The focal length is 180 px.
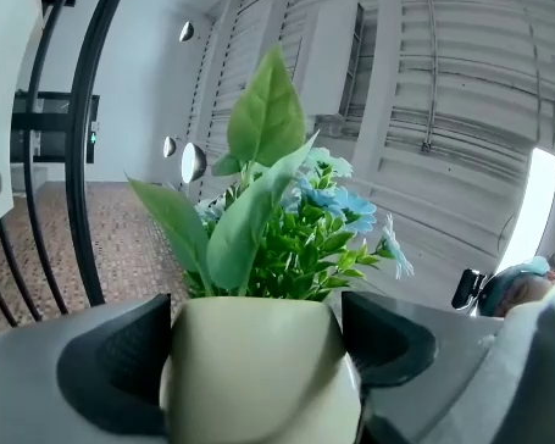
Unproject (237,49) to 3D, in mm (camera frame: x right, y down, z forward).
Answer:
(-815, -3850, 3052)

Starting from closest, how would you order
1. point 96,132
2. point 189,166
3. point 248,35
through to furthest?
1. point 189,166
2. point 248,35
3. point 96,132

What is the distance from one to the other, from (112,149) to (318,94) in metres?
5.800

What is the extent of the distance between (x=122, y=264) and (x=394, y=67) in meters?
3.643

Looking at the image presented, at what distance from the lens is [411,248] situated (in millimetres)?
1505

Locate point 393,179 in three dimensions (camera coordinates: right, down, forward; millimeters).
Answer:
(1082, -373, 1560)

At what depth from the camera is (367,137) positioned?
1.375m

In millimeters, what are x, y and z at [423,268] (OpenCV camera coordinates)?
(1311, 435, 1433)

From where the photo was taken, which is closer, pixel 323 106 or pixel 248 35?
pixel 323 106

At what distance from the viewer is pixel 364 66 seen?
1.516 m

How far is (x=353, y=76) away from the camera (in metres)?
1.484

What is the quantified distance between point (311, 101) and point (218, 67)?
3549 mm

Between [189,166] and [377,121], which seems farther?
[189,166]

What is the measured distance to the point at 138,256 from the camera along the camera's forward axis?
207.8 cm

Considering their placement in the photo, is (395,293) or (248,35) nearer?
(395,293)

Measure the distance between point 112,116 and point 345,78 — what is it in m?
5.906

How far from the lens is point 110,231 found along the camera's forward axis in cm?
229.7

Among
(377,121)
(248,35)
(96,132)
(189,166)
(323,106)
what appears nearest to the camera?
(377,121)

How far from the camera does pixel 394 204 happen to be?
1582mm

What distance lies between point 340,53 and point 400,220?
1693 millimetres

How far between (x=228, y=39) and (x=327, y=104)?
158.79 inches

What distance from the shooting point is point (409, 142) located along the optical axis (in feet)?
4.593

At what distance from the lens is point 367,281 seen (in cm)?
179.9
